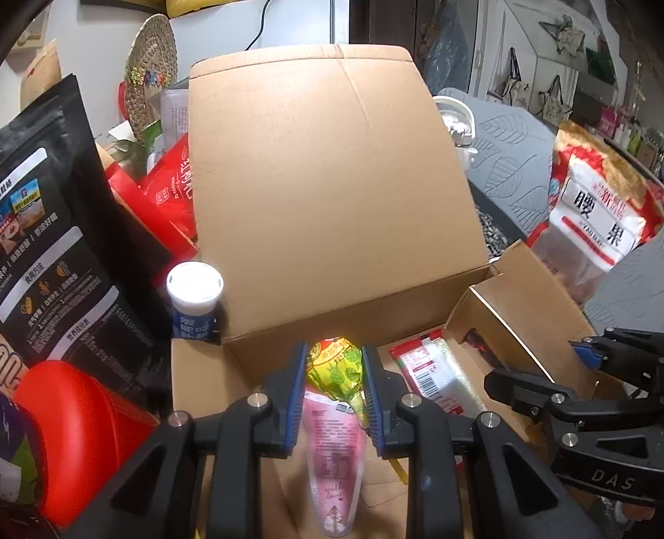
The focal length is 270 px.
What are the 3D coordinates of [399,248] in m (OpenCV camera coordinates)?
(0.050, -0.016, 0.192)

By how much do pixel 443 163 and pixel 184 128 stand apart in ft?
1.00

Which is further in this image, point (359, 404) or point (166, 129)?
point (166, 129)

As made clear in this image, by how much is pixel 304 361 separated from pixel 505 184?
24.01 inches

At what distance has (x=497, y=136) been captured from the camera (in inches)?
19.62

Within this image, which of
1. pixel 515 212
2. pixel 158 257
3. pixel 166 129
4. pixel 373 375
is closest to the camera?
pixel 373 375

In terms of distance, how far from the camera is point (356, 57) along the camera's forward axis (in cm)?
20.1

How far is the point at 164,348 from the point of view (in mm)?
180

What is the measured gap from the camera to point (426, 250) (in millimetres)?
197

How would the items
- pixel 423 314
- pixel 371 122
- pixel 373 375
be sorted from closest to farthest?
pixel 373 375, pixel 371 122, pixel 423 314

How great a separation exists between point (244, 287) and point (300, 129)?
124 mm

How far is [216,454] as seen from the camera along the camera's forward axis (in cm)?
5.2

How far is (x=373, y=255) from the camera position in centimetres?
18.7

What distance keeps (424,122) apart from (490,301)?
6.66 inches

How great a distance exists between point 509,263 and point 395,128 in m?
0.15

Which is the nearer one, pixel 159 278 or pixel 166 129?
pixel 159 278

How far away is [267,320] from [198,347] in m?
0.05

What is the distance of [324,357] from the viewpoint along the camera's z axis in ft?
0.34

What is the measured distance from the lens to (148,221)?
13.6 centimetres

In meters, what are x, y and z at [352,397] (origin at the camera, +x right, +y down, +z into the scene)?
(0.009, 0.053, 0.102)

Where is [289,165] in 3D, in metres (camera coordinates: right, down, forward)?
(-0.030, -0.074, 0.177)

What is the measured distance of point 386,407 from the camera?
75 millimetres

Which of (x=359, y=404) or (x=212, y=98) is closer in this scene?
(x=359, y=404)
